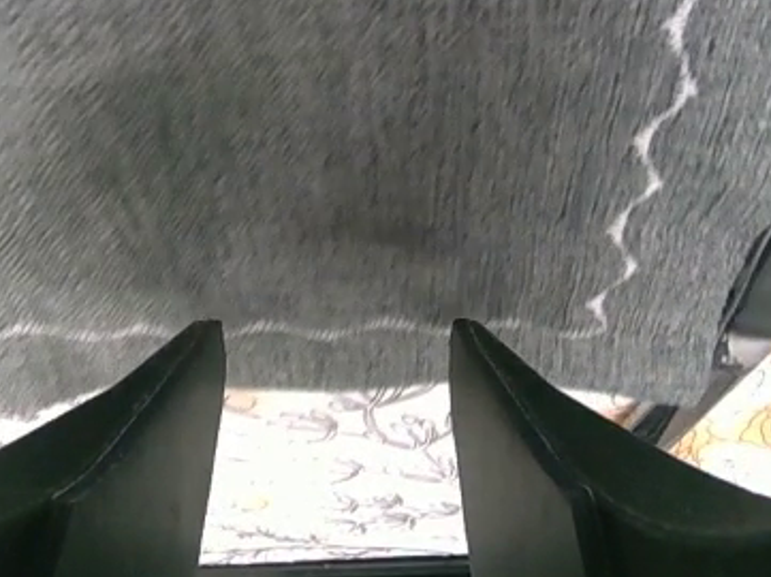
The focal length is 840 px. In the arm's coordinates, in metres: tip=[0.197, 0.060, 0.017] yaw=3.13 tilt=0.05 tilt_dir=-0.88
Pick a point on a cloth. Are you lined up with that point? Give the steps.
Cloth: pixel (88, 30)
Where the gripper would land: (336, 301)
Offset right in the picture: about -0.032 m
Offset up in the picture: about 0.059 m
Picture right, in the arm's axes = (cos(yaw), sin(yaw)) = (cos(3.13), sin(3.13)) = (-1.000, 0.012)
Picture up, in the arm's axes = (-sin(yaw), cos(yaw)) = (-0.012, -1.000)
Move = offset right * picture right + offset up * picture up = -0.032 * (-1.000, 0.012) + 0.059 * (-0.012, -1.000) = (0.031, -0.059) m
Goal = tip + move = (0.197, 0.060) + (0.031, -0.059) = (0.228, 0.001) m
Length of the move = sqrt(0.031^2 + (-0.059)^2) = 0.067 m
Lined up (within 0.02 m)? 0.067 >= 0.02, so no
